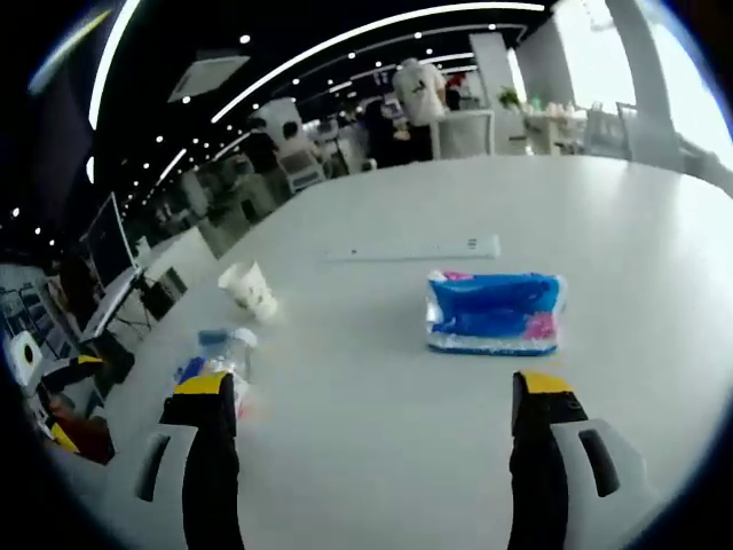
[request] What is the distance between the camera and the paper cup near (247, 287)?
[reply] Close to 11.8 in.
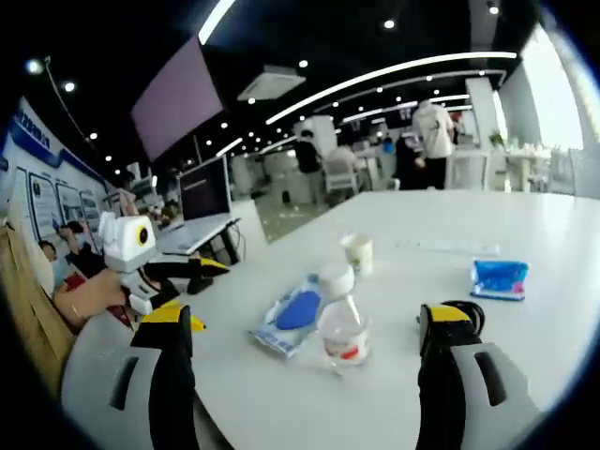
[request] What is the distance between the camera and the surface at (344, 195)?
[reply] Close to 125.9 in.
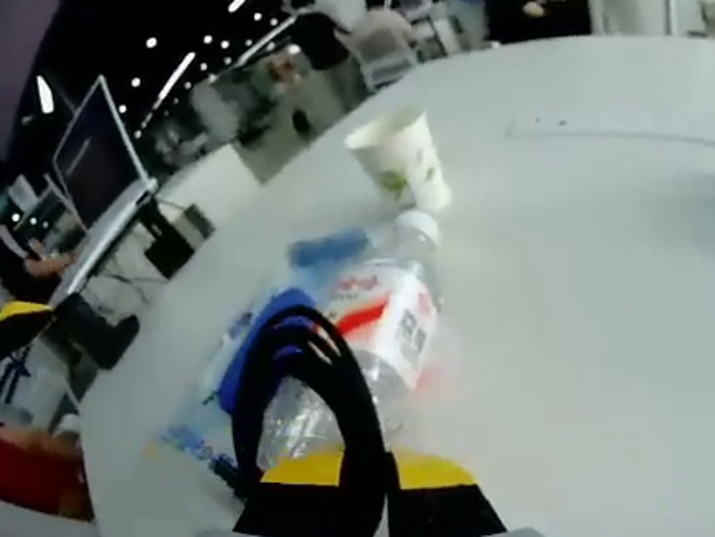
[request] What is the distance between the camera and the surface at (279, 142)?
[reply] Close to 182.6 in.
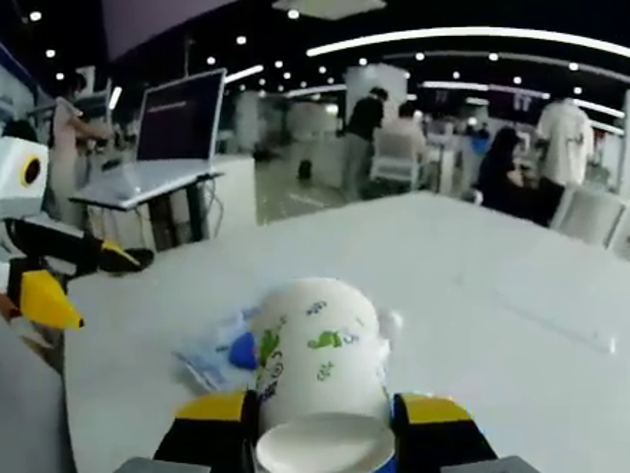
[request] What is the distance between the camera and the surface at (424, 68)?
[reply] Close to 177.2 in.
